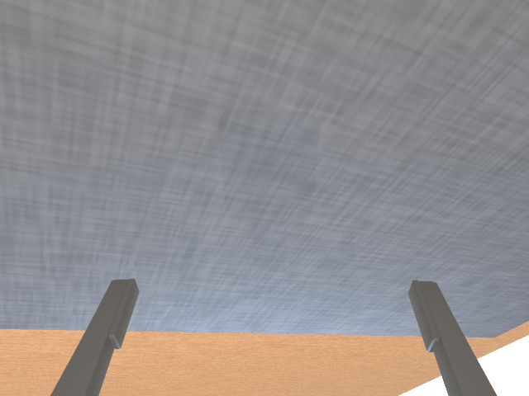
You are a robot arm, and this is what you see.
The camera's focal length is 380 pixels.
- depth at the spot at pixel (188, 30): 15cm
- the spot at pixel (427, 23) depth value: 16cm
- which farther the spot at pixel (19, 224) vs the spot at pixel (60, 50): the spot at pixel (19, 224)
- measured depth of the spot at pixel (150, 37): 15cm
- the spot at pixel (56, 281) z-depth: 27cm
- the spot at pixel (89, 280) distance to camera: 27cm
